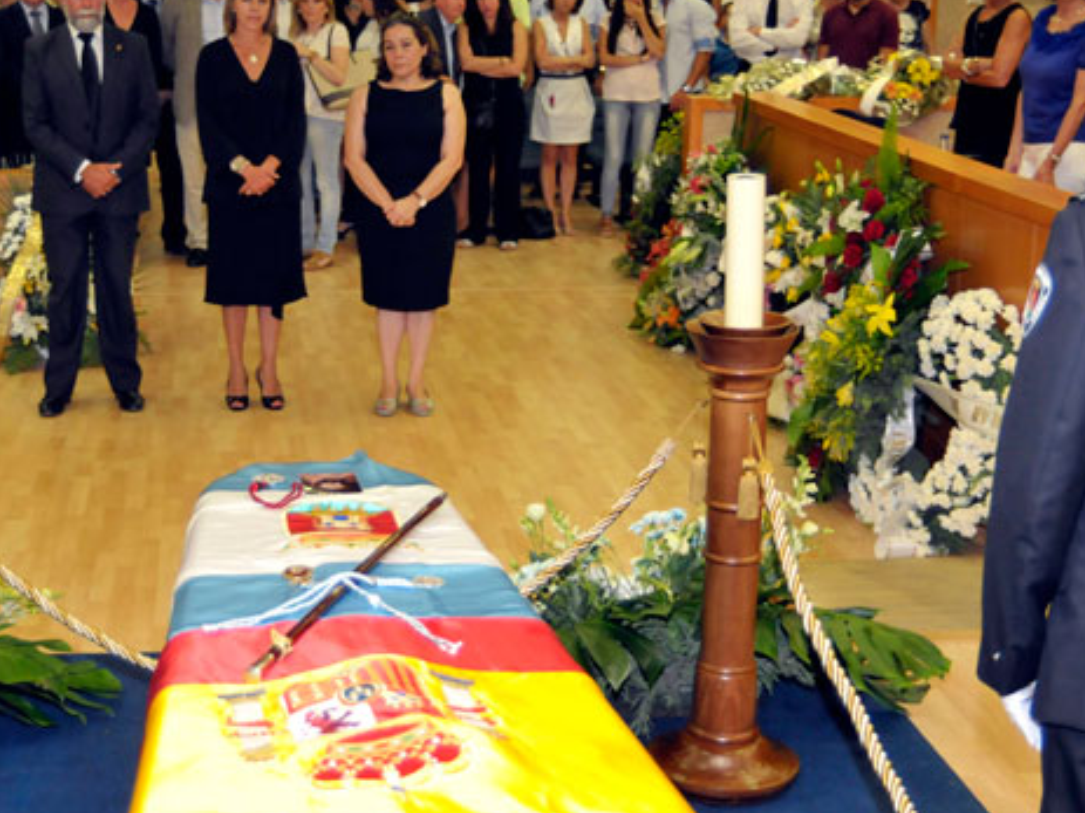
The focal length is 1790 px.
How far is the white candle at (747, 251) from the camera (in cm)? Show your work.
Edge pixels: (746, 171), (744, 330)
Actual size ≈ 28.0 cm
Apparent size = √((746 − 744)² + (330 − 171)²) = 159 px
Distance from the camera = focal length × actual size ÷ apparent size = 1790 × 28.0 ÷ 159 = 315.2 cm
